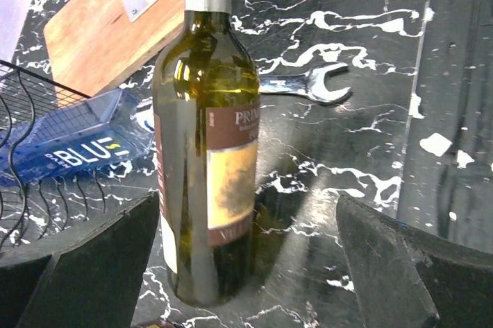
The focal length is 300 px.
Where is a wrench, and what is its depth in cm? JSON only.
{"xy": [305, 84], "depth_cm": 30.4}
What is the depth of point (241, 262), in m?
0.227
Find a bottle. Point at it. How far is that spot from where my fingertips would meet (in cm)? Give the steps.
Where the fingertips would meet: pixel (246, 200), depth ~ 14.9 cm
Bottle: pixel (206, 75), depth ~ 16.6 cm
Ahead = object depth - fingertip depth = 16.6 - 14.9 = 1.7 cm
Right of the fingertips ~ -2.2 cm
Down from the fingertips ~ -6.7 cm
Total distance = sqrt(ahead**2 + right**2 + down**2) = sqrt(1.7**2 + (-2.2)**2 + (-6.7)**2) = 7.3 cm
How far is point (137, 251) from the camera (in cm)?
12.3
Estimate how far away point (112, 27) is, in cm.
44.4
